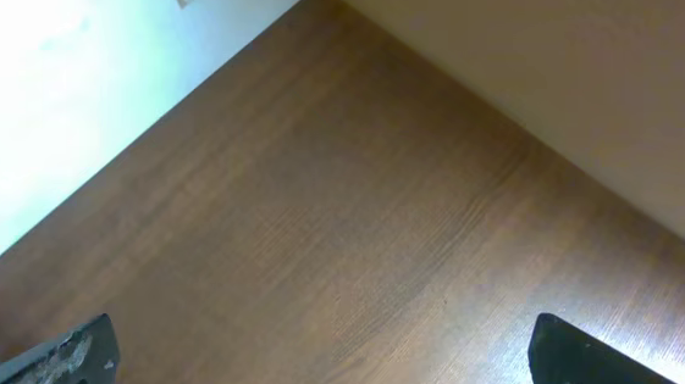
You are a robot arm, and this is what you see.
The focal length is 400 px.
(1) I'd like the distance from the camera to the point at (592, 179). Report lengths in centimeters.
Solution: 53.2 cm from the camera.
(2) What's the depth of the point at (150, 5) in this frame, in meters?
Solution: It's about 0.424 m away.
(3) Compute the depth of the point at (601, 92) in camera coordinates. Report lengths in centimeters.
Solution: Close to 43.6 cm.
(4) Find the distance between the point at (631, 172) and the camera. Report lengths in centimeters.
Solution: Maybe 48.5 cm.
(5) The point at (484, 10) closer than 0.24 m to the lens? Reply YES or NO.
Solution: NO
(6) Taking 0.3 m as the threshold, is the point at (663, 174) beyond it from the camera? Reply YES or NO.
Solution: YES
